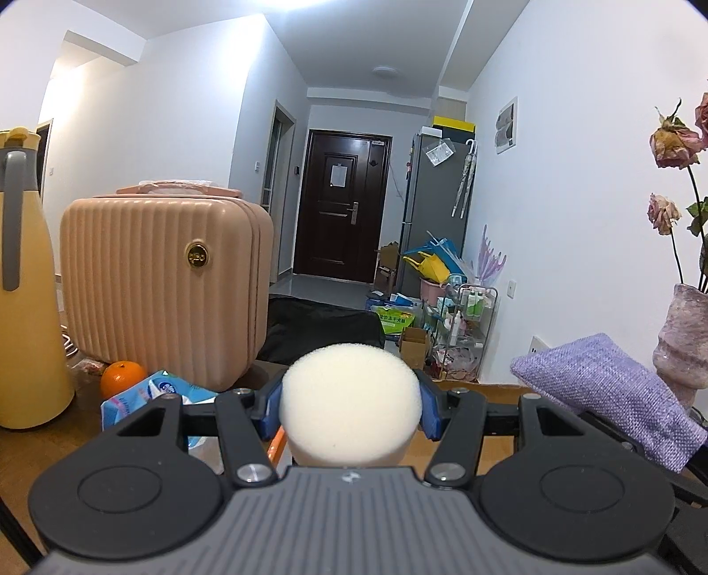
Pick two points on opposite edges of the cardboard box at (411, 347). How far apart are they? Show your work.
Actual span: about 18.2 cm
Edge pixels: (399, 346), (428, 350)
Apparent span = sqrt((428 - 399)^2 + (350 - 346)^2) = 29 px
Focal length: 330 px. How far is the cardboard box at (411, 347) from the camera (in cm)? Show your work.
Distance = focal length * actual span / apparent span = 330 * 18.2 / 29 = 207.1 cm
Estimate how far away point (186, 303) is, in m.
0.331
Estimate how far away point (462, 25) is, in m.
1.788
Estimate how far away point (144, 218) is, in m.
0.310
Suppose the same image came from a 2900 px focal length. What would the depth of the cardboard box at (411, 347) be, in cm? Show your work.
Distance = focal length * actual span / apparent span = 2900 * 18.2 / 29 = 1820.0 cm
